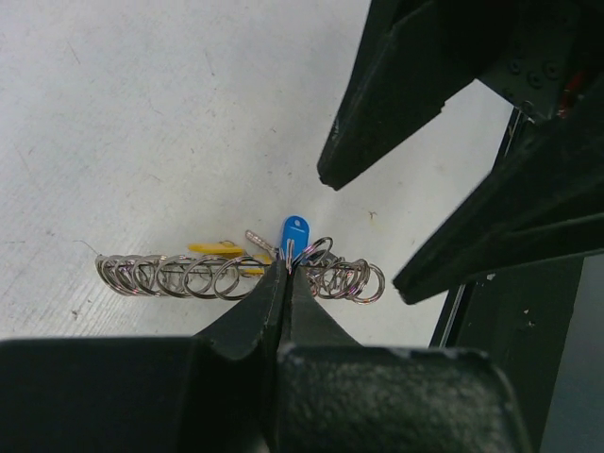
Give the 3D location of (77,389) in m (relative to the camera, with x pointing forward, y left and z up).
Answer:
(0.031, 0.019, -0.013)

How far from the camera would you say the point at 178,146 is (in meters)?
0.29

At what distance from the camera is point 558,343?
0.40 meters

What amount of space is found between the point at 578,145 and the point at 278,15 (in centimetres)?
33.2

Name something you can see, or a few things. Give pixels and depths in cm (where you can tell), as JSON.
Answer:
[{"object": "yellow key", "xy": [219, 249]}, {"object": "keyring", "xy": [171, 276]}, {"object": "blue key", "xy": [294, 231], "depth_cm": 31.1}]

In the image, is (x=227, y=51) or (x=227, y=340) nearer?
(x=227, y=340)

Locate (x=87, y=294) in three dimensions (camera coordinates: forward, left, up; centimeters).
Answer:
(25.5, 14.7, -4.4)

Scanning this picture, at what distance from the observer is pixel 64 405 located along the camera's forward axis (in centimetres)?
3.0

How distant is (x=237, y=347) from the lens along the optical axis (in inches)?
2.76

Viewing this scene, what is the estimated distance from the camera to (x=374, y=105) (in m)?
0.12

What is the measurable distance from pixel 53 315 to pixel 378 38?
0.26 meters

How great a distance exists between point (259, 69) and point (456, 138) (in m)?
0.22

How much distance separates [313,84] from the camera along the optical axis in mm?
343

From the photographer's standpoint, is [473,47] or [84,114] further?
[84,114]

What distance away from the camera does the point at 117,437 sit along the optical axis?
2.9 cm

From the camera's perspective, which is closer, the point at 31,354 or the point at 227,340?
the point at 31,354

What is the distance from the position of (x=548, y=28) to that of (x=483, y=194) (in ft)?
0.18

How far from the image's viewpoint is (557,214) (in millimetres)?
89
